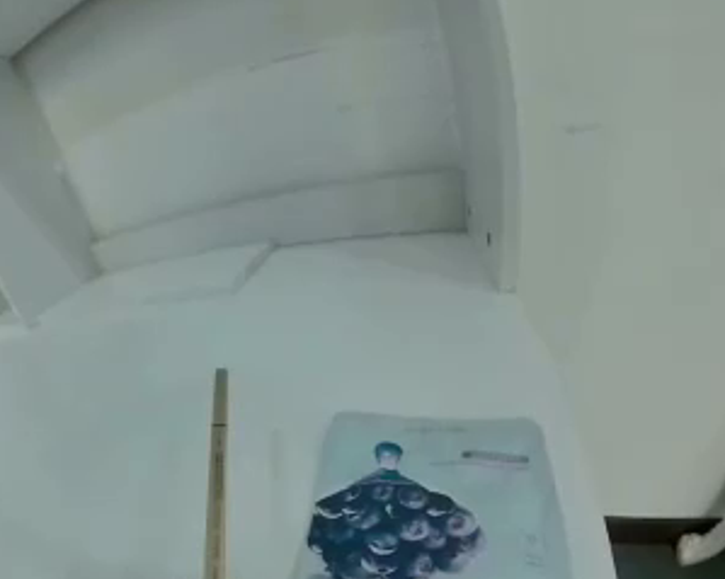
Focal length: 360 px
### Which is closest to the camera between the spot at pixel (430,451) and the spot at pixel (141,185)?
the spot at pixel (430,451)

### The spot at pixel (40,170) and the spot at pixel (6,197): which of them is farther from the lens?
the spot at pixel (40,170)

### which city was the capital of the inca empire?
cusco

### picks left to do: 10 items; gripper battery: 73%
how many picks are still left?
there are 10 items left to pick.

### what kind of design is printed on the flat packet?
it has a cluster of dark, round, berry-like shapes spreading out like a skirt below a small figure.

### Which has more distance from the camera: the flat sachet located at (442,539) or the spot at pixel (486,308)?
the spot at pixel (486,308)

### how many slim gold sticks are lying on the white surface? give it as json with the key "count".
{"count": 1}

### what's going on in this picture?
a slim gold stick and a pale blue flat packet with a dark berry-like picture on it are lying on a white surface, with a white panelled frame behind them.

